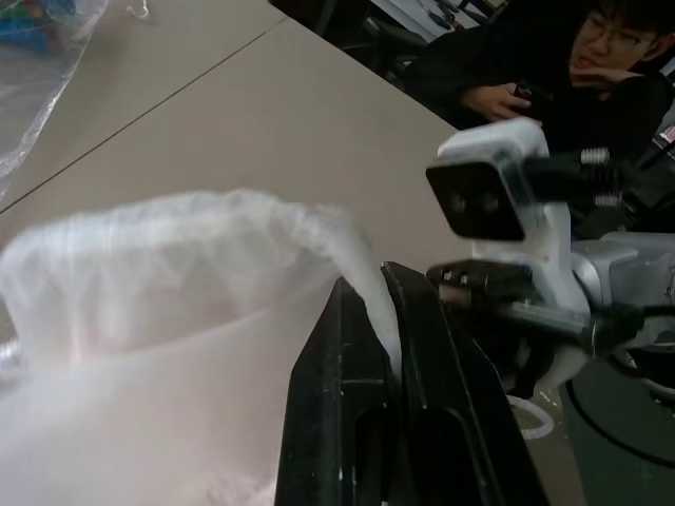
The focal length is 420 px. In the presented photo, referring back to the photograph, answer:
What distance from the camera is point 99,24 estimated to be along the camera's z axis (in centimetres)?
30.8

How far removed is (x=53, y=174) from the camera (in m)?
0.214

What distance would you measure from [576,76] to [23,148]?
1.013 metres

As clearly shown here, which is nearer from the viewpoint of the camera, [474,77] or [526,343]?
[526,343]

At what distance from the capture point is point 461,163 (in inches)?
5.98

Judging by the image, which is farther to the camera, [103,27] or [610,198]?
[103,27]

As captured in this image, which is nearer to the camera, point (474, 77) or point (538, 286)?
point (538, 286)

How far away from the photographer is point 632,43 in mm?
862

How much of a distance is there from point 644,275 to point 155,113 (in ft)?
0.993

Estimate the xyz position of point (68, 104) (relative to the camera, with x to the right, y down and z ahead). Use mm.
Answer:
(-162, -90, 248)

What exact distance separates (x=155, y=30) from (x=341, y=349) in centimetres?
37.9

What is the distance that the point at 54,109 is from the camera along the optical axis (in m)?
0.240

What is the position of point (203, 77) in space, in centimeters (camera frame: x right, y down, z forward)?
(-11.0, -14.5, 33.8)

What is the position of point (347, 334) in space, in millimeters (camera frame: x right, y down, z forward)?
(1, 13, 67)

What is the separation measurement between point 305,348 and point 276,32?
1.639ft

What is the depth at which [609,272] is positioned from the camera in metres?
0.186

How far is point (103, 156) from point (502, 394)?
25.2 centimetres

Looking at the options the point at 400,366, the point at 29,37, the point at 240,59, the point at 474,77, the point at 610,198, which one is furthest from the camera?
the point at 474,77

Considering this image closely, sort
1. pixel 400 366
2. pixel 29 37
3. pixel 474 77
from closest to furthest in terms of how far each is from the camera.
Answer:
pixel 400 366, pixel 29 37, pixel 474 77

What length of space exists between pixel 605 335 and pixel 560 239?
39 mm

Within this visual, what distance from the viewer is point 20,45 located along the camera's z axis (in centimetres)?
25.4

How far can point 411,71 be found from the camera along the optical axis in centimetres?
101.5

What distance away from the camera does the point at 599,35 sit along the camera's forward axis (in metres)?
0.872
